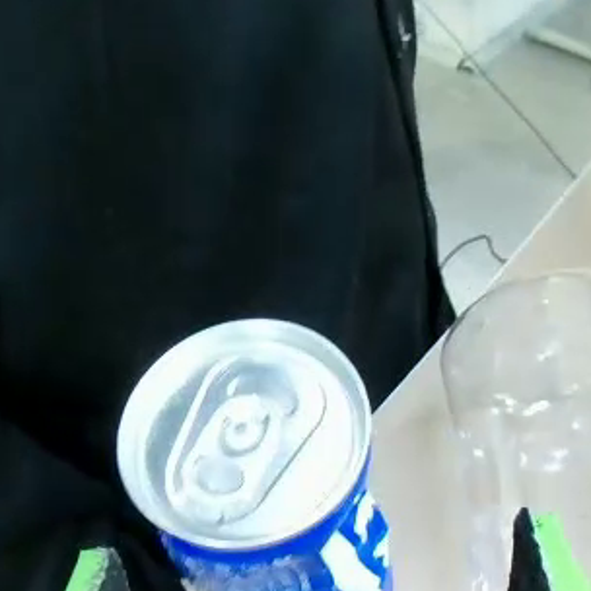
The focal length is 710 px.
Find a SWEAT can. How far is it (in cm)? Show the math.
Pixel: (242, 448)
Edges: (141, 510), (366, 476)
Size in the image = sqrt((366 - 141)^2 + (510 - 476)^2) = 228 px
Physical size: about 4.4 cm
Depth = focal length * physical size / size in the image = 710 * 4.4 / 228 = 13.7 cm
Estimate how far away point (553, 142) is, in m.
1.55
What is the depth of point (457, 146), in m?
1.59
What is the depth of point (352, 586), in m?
0.18
